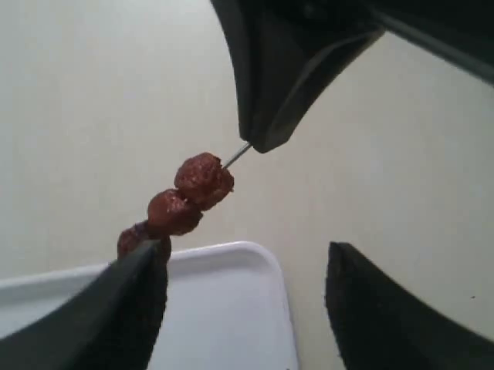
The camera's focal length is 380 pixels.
- Sideways, where's the white tray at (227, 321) compared to the fingertips?
- 0.016 m left
- by how far is the white tray above or below the gripper axis in the wrist cam image
[a] 0.140 m up [b] 0.140 m down
- [b]
- How far should the end effector advance along its axis to be level with the white tray?
[a] 0.130 m [b] 0.068 m
- [a]
